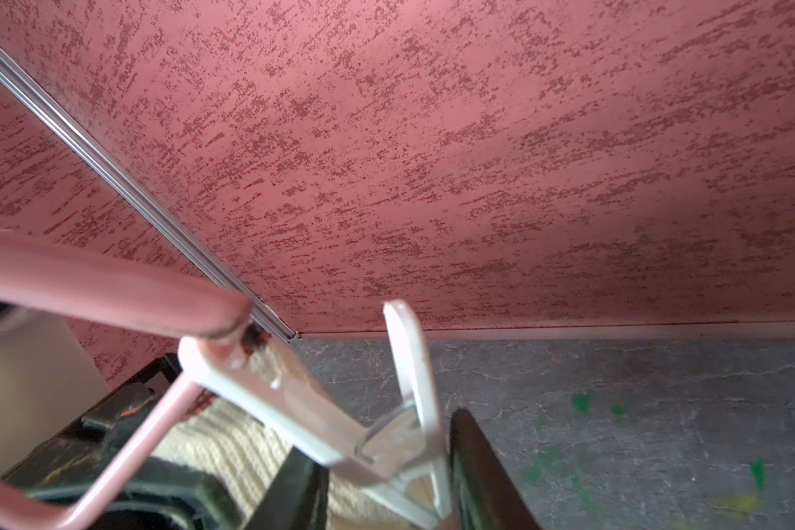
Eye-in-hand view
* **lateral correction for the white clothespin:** left
